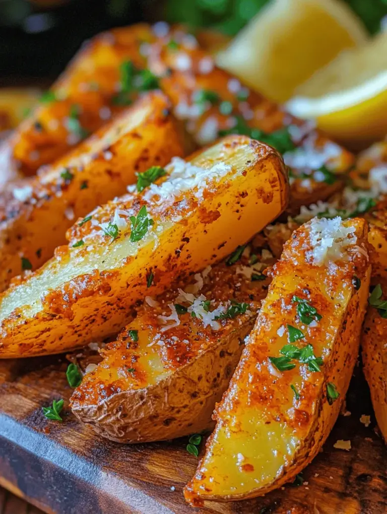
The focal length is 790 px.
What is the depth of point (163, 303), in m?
0.219
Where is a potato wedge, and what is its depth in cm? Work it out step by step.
Location: (289, 366)
Edge pixels: (232, 499), (353, 220)
Span in pixels = √((353 - 232)² + (499 - 220)²) = 304 px
Physical span ≈ 7.6 cm
Depth = focal length × physical span / span in pixels = 790 × 7.6 / 304 = 19.8 cm
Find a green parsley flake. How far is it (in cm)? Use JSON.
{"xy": [140, 225], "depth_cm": 21.2}
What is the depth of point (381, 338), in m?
0.212
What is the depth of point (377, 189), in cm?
26.3
